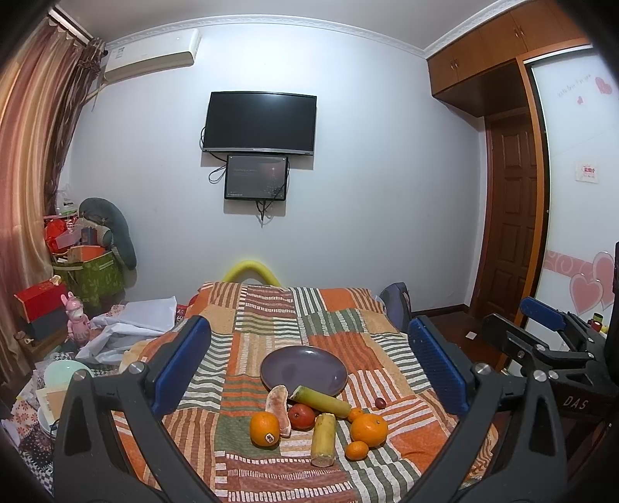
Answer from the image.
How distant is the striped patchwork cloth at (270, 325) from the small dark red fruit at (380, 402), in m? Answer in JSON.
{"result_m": 0.416}
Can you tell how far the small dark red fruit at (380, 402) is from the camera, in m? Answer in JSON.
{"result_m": 0.399}
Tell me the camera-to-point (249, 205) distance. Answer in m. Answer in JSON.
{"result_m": 1.513}
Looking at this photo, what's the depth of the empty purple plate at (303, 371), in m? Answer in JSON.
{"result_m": 0.497}
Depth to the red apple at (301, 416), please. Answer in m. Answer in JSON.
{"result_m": 0.333}
